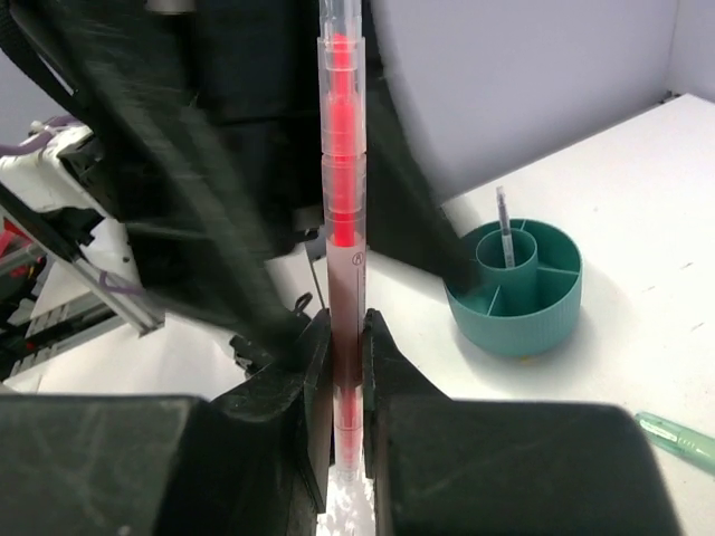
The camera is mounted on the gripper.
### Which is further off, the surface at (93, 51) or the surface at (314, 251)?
The surface at (314, 251).

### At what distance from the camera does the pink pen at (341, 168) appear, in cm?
Approximately 9.8 cm.

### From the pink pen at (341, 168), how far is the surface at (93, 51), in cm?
Approximately 7.2 cm.

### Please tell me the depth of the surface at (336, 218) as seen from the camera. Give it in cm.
Approximately 10.5 cm.

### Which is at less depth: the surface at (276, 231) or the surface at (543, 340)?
The surface at (276, 231).

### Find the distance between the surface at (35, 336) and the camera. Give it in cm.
Approximately 86.3 cm.

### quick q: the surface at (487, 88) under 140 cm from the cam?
Yes.

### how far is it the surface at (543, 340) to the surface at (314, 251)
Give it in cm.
Approximately 43.4 cm.

